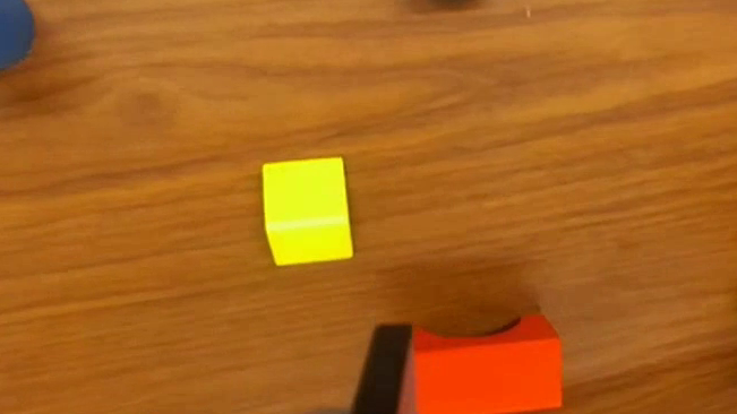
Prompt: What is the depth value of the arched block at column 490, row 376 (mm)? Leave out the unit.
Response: 313

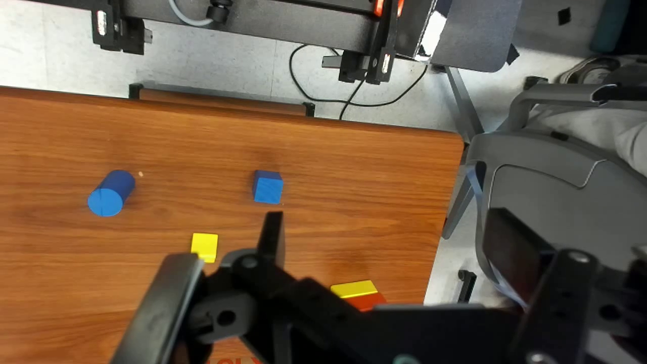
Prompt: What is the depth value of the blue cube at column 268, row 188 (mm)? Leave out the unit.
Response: 425

